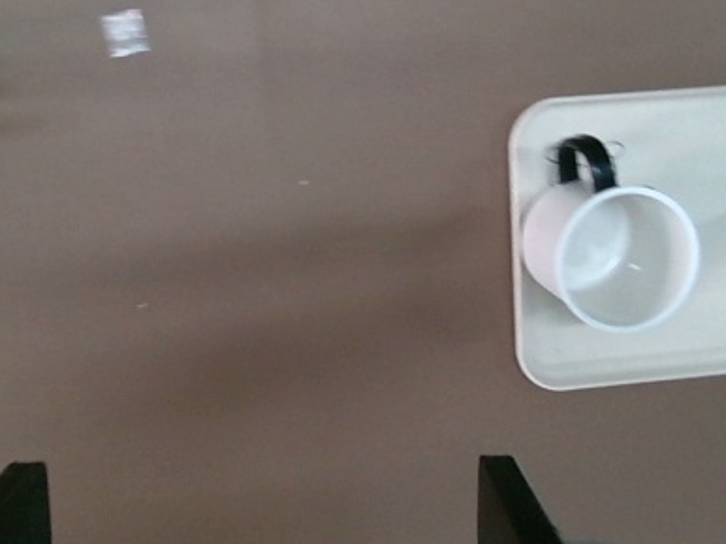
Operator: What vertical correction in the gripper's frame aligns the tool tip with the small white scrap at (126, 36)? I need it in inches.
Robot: The gripper should go 5.7 inches up.
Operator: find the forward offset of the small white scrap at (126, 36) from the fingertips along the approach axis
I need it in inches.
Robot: That'd be 14.0 inches.
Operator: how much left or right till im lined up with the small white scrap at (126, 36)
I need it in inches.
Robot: I'd say 4.8 inches to the left.
